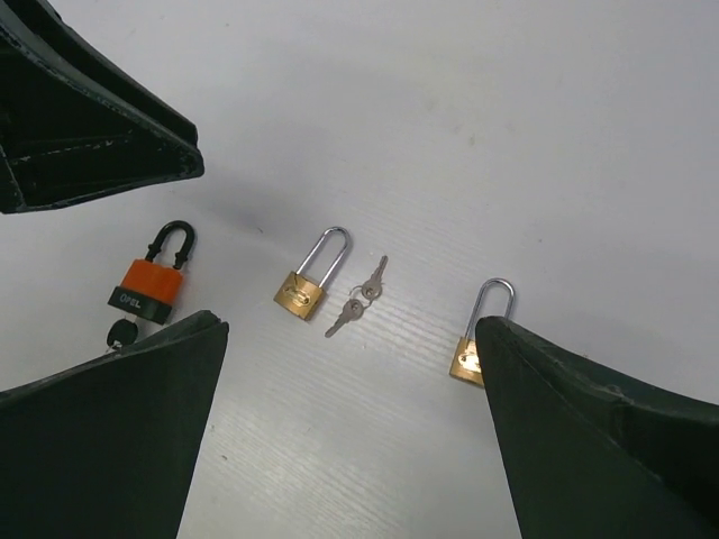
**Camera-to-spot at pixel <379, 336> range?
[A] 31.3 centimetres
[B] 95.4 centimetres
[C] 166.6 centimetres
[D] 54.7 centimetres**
[A] 31.3 centimetres

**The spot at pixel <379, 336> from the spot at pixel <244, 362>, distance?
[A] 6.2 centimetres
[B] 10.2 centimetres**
[B] 10.2 centimetres

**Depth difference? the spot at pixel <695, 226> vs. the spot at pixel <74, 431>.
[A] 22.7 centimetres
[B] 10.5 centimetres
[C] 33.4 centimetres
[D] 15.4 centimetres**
[A] 22.7 centimetres

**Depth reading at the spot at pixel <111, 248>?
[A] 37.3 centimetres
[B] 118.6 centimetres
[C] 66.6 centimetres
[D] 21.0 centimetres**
[A] 37.3 centimetres

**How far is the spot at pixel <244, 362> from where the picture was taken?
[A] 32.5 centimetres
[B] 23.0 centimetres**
[A] 32.5 centimetres

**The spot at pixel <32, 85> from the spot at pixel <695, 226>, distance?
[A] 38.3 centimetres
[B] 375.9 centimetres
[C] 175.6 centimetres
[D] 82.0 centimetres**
[A] 38.3 centimetres

